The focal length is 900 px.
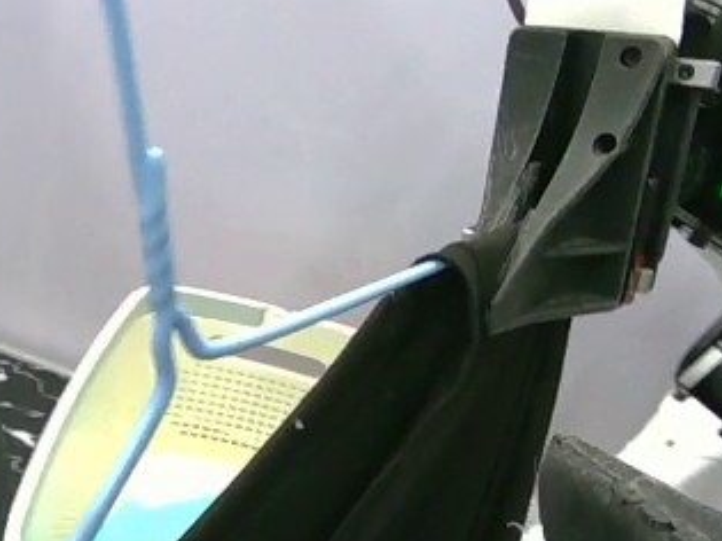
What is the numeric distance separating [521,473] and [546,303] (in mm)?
90

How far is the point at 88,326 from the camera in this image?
0.992 m

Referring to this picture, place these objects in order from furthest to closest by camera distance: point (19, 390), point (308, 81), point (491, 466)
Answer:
1. point (19, 390)
2. point (308, 81)
3. point (491, 466)

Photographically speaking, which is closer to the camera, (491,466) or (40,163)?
(491,466)

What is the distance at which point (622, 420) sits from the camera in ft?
3.007

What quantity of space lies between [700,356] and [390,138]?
327 millimetres

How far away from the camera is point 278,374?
84.7cm

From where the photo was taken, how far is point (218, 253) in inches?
36.16

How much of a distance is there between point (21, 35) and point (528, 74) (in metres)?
0.679

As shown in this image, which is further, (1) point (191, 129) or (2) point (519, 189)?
(1) point (191, 129)

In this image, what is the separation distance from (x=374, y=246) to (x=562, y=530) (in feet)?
2.442

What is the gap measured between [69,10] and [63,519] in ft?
1.599

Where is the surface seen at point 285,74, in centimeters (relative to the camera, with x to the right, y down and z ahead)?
(-7.0, -17.7, 82.8)

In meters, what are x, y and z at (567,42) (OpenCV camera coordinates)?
(0.075, -0.084, 0.345)

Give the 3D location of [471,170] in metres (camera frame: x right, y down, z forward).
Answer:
(0.097, -0.088, 0.825)

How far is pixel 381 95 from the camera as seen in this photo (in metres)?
0.817

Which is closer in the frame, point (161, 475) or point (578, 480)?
point (578, 480)

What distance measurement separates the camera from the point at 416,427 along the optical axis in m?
0.283

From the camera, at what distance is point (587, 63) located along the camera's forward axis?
34.7 cm

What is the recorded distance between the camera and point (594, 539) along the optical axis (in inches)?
4.81

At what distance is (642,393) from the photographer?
899 millimetres

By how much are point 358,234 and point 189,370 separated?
8.21 inches

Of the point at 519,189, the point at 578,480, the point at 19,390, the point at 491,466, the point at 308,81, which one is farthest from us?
the point at 19,390
